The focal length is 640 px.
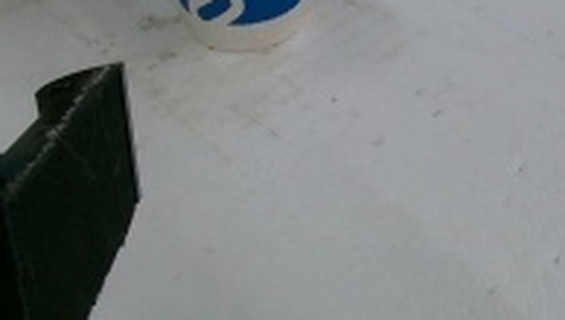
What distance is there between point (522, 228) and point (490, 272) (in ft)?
0.079

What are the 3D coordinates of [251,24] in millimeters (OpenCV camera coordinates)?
(-14, -62, 287)

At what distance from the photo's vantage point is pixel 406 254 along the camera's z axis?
0.215 m

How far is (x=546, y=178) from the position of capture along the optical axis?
0.777ft

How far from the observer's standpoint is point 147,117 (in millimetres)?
269

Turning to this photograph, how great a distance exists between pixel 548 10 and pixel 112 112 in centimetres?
28.1

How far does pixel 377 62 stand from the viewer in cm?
29.1

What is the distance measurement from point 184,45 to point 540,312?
0.196 metres

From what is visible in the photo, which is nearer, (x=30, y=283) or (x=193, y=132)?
(x=30, y=283)

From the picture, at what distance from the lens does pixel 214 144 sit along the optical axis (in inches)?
10.09

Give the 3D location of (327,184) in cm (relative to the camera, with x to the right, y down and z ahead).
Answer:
(1.7, 0.9, 23.8)

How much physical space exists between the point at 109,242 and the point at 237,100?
0.179 m

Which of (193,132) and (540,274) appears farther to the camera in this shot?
(193,132)

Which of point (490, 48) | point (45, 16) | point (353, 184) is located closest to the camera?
point (353, 184)

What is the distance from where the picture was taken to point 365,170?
24.3 cm

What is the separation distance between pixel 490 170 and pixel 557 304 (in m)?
0.060

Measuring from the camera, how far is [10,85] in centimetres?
28.7

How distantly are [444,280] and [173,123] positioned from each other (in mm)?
127

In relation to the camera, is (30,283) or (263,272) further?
(263,272)

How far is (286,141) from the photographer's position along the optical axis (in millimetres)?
256

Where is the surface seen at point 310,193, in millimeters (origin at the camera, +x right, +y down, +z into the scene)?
(11, 12, 235)

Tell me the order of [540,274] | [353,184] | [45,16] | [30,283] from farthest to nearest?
[45,16], [353,184], [540,274], [30,283]

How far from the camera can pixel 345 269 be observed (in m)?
0.211
